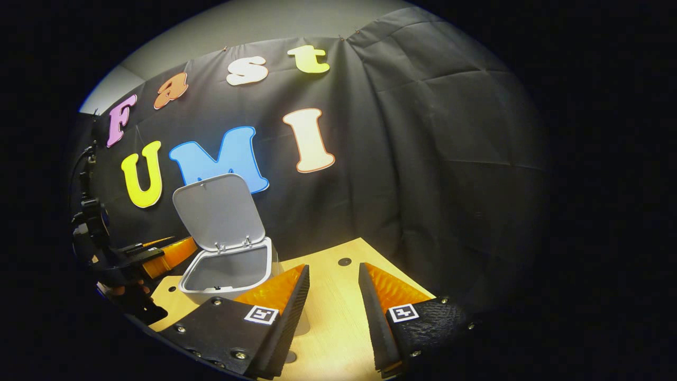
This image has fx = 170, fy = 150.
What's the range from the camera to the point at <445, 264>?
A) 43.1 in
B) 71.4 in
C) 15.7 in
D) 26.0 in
D)
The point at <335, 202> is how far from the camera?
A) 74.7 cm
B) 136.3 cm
A)
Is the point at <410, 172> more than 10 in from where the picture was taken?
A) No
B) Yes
B)
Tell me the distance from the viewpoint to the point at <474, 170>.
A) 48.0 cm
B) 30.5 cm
A)
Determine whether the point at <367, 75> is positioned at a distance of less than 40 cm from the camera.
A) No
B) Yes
A)
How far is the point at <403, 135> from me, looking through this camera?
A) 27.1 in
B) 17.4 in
A)
